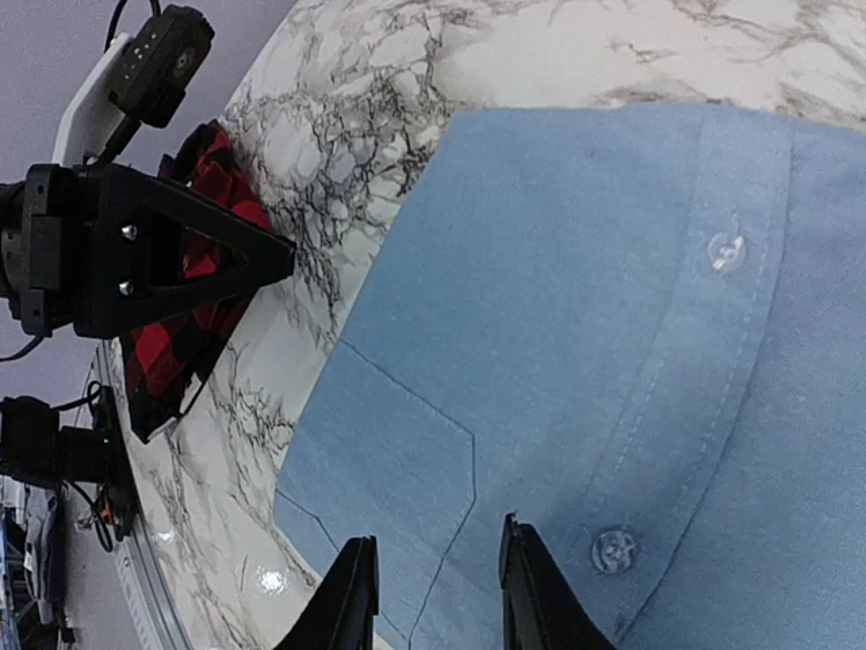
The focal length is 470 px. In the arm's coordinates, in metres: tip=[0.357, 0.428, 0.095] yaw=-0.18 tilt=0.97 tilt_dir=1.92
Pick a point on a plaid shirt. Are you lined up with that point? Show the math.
Plaid shirt: at (176, 348)
Going straight down, the gripper lands at: (525, 531)
Gap right in the image ≈ -0.272 m
Gap up in the image ≈ 0.108 m
Image right, in the arm's axes = (cos(yaw), sin(yaw)) = (cos(-0.18), sin(-0.18)) = (0.984, -0.179)
Image up, in the arm's axes = (-sin(yaw), cos(yaw)) = (0.179, 0.984)
Move = gap right × image right + gap up × image up = -0.272 × (0.984, -0.179) + 0.108 × (0.179, 0.984) = (-0.248, 0.155) m
Goal = tip + move = (0.357, 0.428) + (-0.248, 0.155) = (0.109, 0.583) m
Distance to move = √((-0.248)² + 0.155²) = 0.292 m
Lined up (within 0.02 m)? 0.292 ≥ 0.02, so no
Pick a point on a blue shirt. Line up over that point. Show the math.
Blue shirt: at (602, 341)
Going straight down, the gripper lands at: (525, 531)
Gap right in the image ≈ 0.029 m
Gap up in the image ≈ 0.057 m
Image right, in the arm's axes = (cos(yaw), sin(yaw)) = (cos(-0.18), sin(-0.18)) = (0.984, -0.179)
Image up, in the arm's axes = (-sin(yaw), cos(yaw)) = (0.179, 0.984)
Move = gap right × image right + gap up × image up = 0.029 × (0.984, -0.179) + 0.057 × (0.179, 0.984) = (0.039, 0.051) m
Goal = tip + move = (0.357, 0.428) + (0.039, 0.051) = (0.396, 0.479) m
Distance to move = √(0.039² + 0.051²) = 0.064 m
Lined up before moving (within 0.02 m)? 0.064 ≥ 0.02, so no
